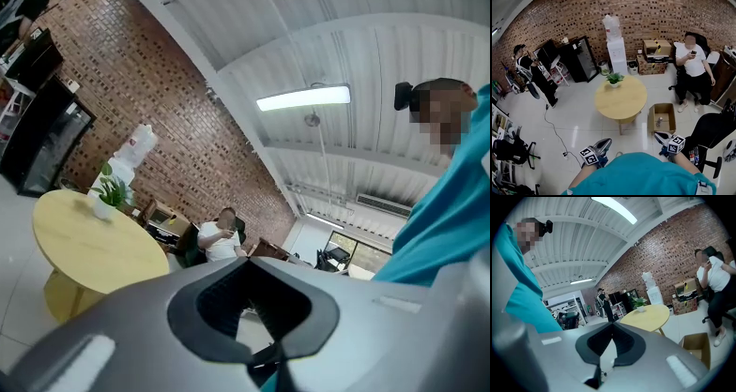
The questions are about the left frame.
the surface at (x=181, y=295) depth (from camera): 5.7 cm
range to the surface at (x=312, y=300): 5.2 cm
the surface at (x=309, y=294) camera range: 5.6 cm
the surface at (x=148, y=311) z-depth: 4.5 cm
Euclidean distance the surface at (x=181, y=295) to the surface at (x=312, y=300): 6.1 cm
